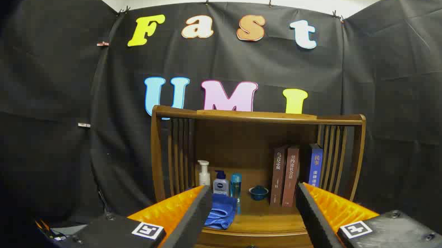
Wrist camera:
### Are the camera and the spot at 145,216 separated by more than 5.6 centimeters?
Yes.

